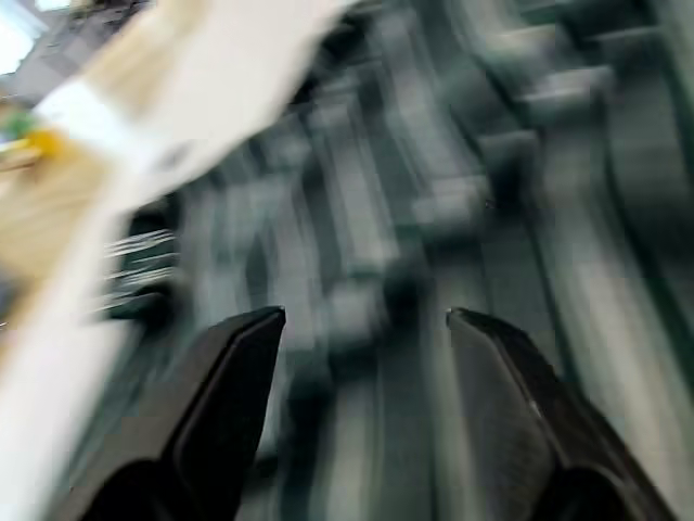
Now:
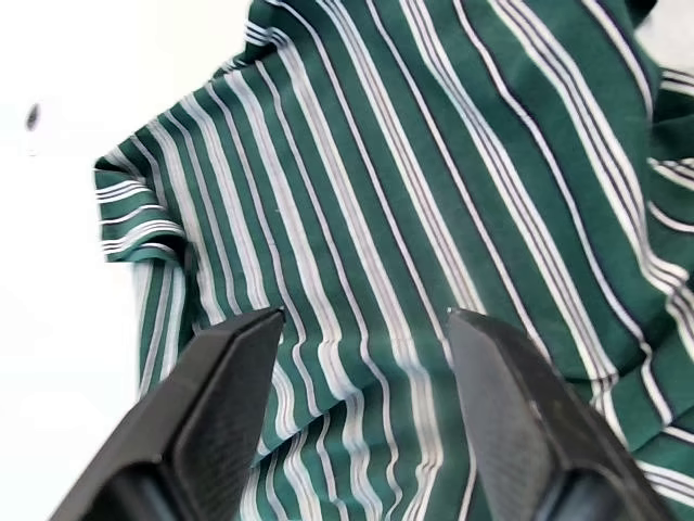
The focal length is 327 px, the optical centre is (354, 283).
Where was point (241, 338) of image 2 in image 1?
on the gripper
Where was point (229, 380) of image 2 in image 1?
on the gripper
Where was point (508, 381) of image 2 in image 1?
on the gripper
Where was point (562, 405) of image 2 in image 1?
on the gripper
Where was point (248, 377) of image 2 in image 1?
on the gripper
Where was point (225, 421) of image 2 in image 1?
on the gripper
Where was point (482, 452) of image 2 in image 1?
on the gripper
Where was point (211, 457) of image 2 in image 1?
on the gripper
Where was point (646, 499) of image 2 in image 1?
on the gripper
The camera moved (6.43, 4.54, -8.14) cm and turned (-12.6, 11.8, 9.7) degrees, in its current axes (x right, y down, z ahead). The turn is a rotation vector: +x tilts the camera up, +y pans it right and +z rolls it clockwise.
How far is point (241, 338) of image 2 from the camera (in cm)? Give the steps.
In image 1: it moves with the camera, so can't triangulate
Estimated depth ≈ 7.3 cm
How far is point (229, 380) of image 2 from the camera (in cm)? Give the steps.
In image 1: it moves with the camera, so can't triangulate
Estimated depth ≈ 6.7 cm
